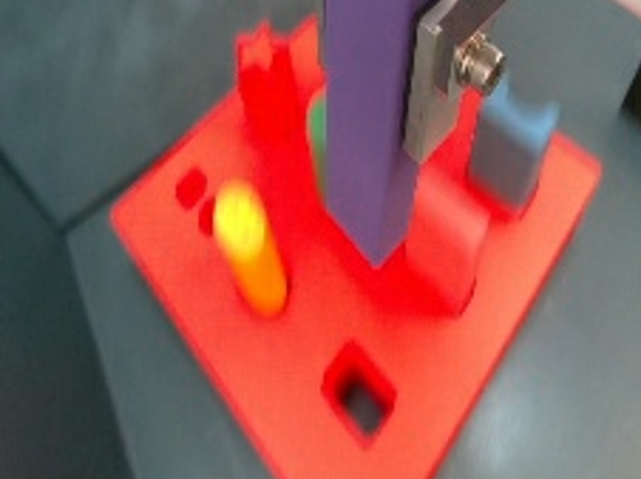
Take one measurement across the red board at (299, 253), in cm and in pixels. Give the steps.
Physical span ≈ 23.8 cm
Endpoints: (155, 169), (493, 367)
Span in the image = √((493 − 155)² + (367 − 169)²) = 392 px
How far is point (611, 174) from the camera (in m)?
0.341
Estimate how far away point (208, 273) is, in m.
0.271
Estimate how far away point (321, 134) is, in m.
0.247
